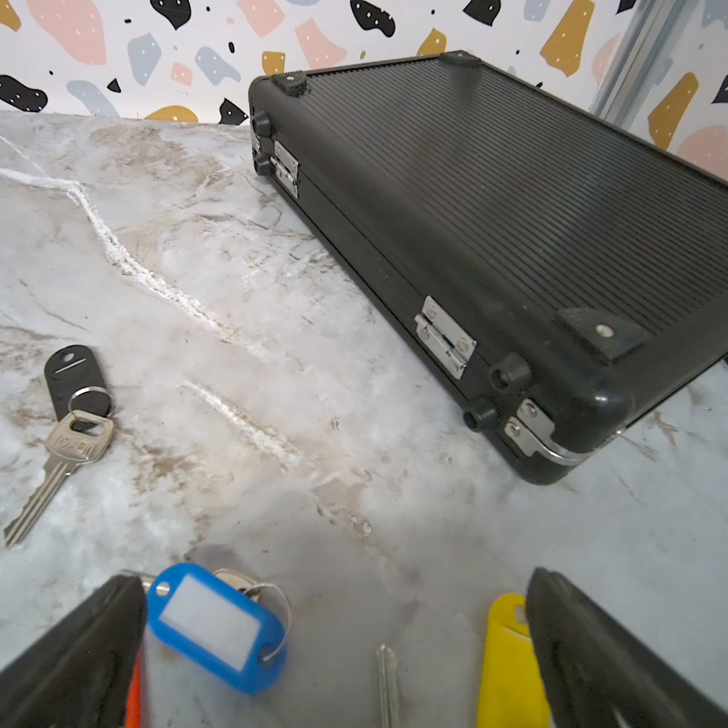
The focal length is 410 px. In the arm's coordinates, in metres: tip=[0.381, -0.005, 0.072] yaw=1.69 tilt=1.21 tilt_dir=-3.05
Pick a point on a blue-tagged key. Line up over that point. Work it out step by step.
Blue-tagged key: pixel (215, 623)
Where the gripper would land: (328, 648)
Error right in the image ≈ -0.037 m
Error up in the image ≈ 0.004 m
Image right, in the arm's axes = (cos(yaw), sin(yaw)) = (cos(1.69), sin(1.69)) = (-0.119, 0.993)
Image up, in the arm's axes = (-sin(yaw), cos(yaw)) = (-0.993, -0.119)
Move = error right × image right + error up × image up = -0.037 × (-0.119, 0.993) + 0.004 × (-0.993, -0.119) = (0.000, -0.037) m
New position = tip + move = (0.381, -0.005) + (0.000, -0.037) = (0.381, -0.042) m
Distance to move = √(0.000² + (-0.037)²) = 0.037 m
Lined up before the move (within 0.02 m)? 0.037 ≥ 0.02, so no
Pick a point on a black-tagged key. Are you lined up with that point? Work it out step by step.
Black-tagged key: pixel (68, 429)
Where the gripper would land: (328, 648)
Error right in the image ≈ -0.114 m
Error up in the image ≈ 0.071 m
Image right, in the arm's axes = (cos(yaw), sin(yaw)) = (cos(1.69), sin(1.69)) = (-0.119, 0.993)
Image up, in the arm's axes = (-sin(yaw), cos(yaw)) = (-0.993, -0.119)
Move = error right × image right + error up × image up = -0.114 × (-0.119, 0.993) + 0.071 × (-0.993, -0.119) = (-0.057, -0.122) m
New position = tip + move = (0.381, -0.005) + (-0.057, -0.122) = (0.324, -0.127) m
Distance to move = √((-0.057)² + (-0.122)²) = 0.135 m
Lined up (within 0.02 m)? 0.135 ≥ 0.02, so no
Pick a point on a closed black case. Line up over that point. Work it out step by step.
Closed black case: pixel (553, 207)
Where the gripper would land: (328, 648)
Error right in the image ≈ 0.102 m
Error up in the image ≈ 0.161 m
Image right, in the arm's axes = (cos(yaw), sin(yaw)) = (cos(1.69), sin(1.69)) = (-0.119, 0.993)
Image up, in the arm's axes = (-sin(yaw), cos(yaw)) = (-0.993, -0.119)
Move = error right × image right + error up × image up = 0.102 × (-0.119, 0.993) + 0.161 × (-0.993, -0.119) = (-0.172, 0.082) m
New position = tip + move = (0.381, -0.005) + (-0.172, 0.082) = (0.209, 0.077) m
Distance to move = √((-0.172)² + 0.082²) = 0.191 m
Lined up before the move (within 0.02 m)? 0.191 ≥ 0.02, so no
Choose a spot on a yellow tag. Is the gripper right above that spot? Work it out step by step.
Yellow tag: pixel (509, 656)
Where the gripper would land: (328, 648)
Error right in the image ≈ 0.060 m
Error up in the image ≈ -0.001 m
Image right, in the arm's axes = (cos(yaw), sin(yaw)) = (cos(1.69), sin(1.69)) = (-0.119, 0.993)
Image up, in the arm's axes = (-sin(yaw), cos(yaw)) = (-0.993, -0.119)
Move = error right × image right + error up × image up = 0.060 × (-0.119, 0.993) + (-0.001) × (-0.993, -0.119) = (-0.006, 0.060) m
New position = tip + move = (0.381, -0.005) + (-0.006, 0.060) = (0.375, 0.055) m
Distance to move = √((-0.006)² + 0.060²) = 0.060 m
Lined up (within 0.02 m)? 0.060 ≥ 0.02, so no
